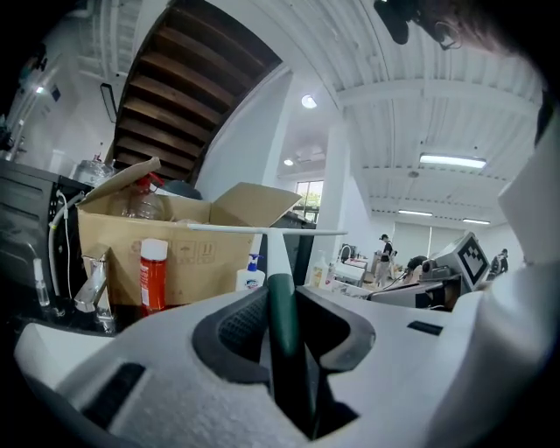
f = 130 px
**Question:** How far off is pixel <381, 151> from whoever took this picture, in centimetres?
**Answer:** approximately 190.9 cm

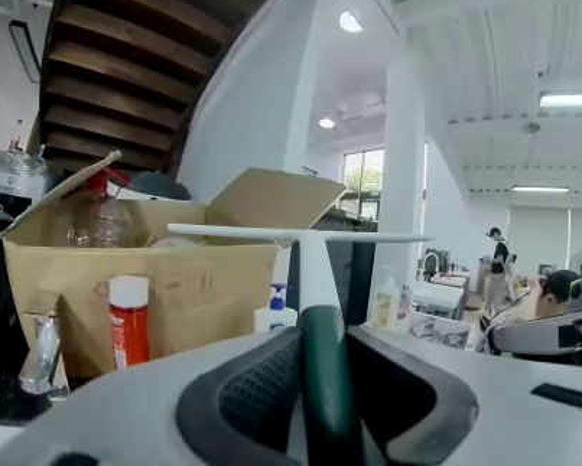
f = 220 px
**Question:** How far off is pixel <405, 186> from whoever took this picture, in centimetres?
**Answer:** approximately 125.4 cm

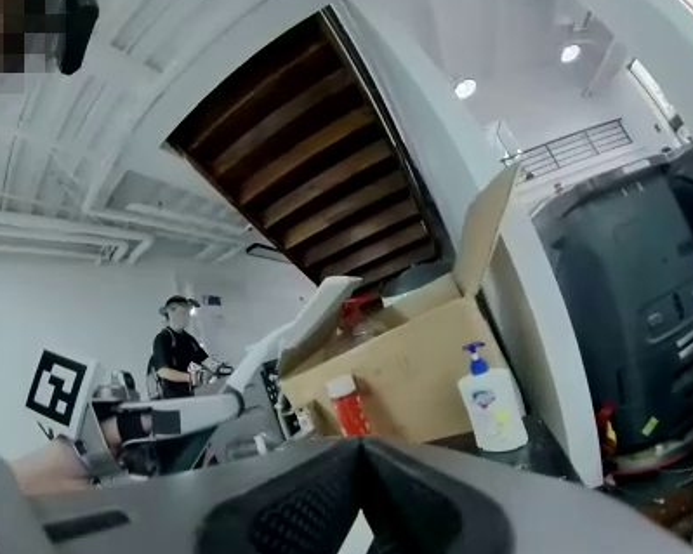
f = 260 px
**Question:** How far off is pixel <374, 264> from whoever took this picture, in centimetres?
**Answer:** approximately 264.0 cm

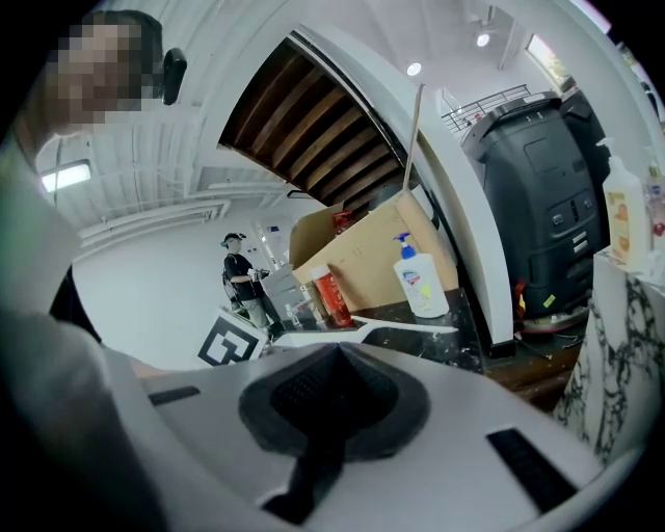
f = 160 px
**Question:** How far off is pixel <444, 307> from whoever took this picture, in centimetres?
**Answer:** approximately 29.3 cm

